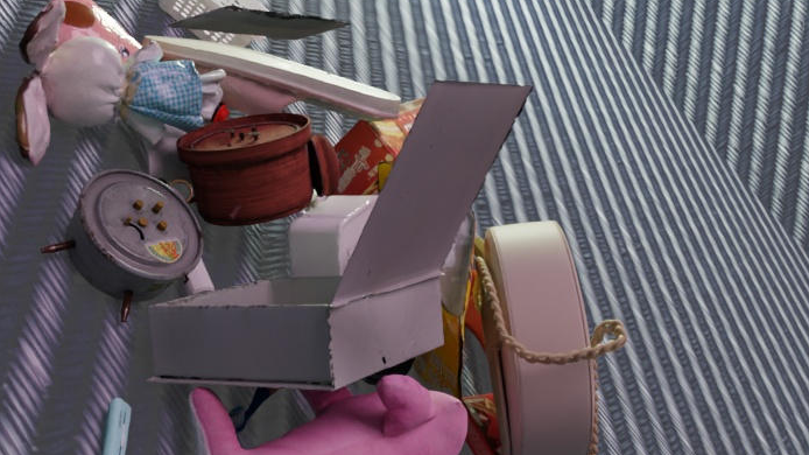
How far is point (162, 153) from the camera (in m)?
0.968
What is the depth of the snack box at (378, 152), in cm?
117.2
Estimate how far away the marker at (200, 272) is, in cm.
89.1
